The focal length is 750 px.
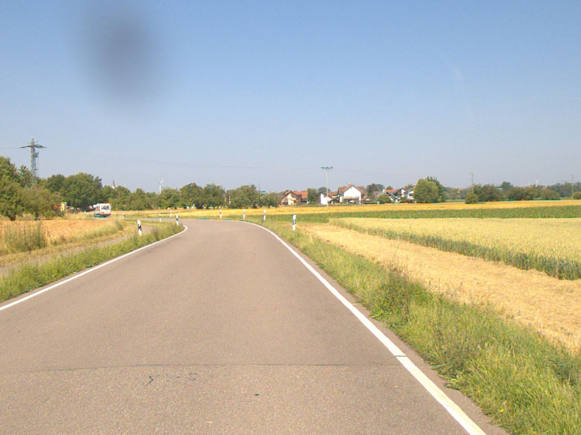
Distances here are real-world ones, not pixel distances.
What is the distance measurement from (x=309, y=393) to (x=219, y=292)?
7.05 m

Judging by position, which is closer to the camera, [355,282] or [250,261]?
[355,282]

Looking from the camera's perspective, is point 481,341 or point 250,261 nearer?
point 481,341

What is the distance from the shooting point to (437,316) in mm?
9068

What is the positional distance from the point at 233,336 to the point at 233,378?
2.06m

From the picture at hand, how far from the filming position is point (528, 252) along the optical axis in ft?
75.1

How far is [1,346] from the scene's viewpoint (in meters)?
8.60

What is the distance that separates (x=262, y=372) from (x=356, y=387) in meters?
1.00

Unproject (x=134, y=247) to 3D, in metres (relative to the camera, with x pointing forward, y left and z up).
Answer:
(28.41, 5.93, -1.11)

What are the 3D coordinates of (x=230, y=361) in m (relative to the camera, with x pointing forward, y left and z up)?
(7.30, 0.59, -1.34)

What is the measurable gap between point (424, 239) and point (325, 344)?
93.3 feet

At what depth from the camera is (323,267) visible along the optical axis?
18.3 meters

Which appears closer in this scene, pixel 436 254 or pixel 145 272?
pixel 145 272

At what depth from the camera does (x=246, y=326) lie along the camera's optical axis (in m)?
9.42

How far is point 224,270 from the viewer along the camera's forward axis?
17.5 meters

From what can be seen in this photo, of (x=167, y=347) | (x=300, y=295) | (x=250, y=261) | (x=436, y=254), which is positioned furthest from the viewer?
(x=436, y=254)

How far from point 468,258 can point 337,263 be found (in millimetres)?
12442

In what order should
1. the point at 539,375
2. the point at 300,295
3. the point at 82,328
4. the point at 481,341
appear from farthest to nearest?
the point at 300,295 → the point at 82,328 → the point at 481,341 → the point at 539,375

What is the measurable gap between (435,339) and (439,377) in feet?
4.19

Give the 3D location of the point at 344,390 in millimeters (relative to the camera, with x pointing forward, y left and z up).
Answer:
(6247, -447, -1364)

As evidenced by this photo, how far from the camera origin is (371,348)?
8098 mm

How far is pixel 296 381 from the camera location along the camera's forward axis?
21.7 feet

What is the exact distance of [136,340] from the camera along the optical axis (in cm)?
854
